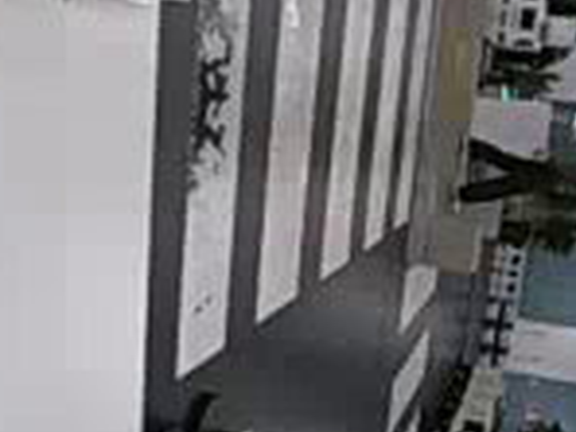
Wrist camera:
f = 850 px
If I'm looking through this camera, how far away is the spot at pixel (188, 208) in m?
2.65
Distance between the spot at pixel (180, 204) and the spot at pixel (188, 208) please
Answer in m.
0.05
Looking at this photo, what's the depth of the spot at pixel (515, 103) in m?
8.70
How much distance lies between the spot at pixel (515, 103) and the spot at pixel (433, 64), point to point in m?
2.32
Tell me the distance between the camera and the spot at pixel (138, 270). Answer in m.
0.75
